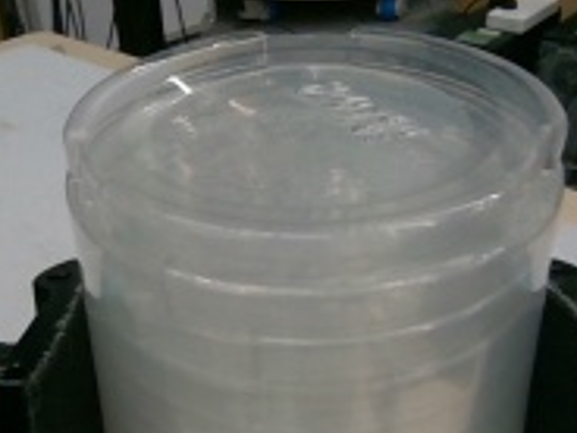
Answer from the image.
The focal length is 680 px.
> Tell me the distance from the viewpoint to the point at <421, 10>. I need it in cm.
Roughly 310.0 centimetres
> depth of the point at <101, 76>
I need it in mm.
Roughly 610 millimetres
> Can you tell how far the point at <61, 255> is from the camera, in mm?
Roughly 367 millimetres
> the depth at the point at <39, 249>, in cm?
Roughly 37.3 centimetres
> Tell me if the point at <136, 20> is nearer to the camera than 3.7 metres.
Yes
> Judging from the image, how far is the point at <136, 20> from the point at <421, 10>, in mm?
Roughly 1871 millimetres
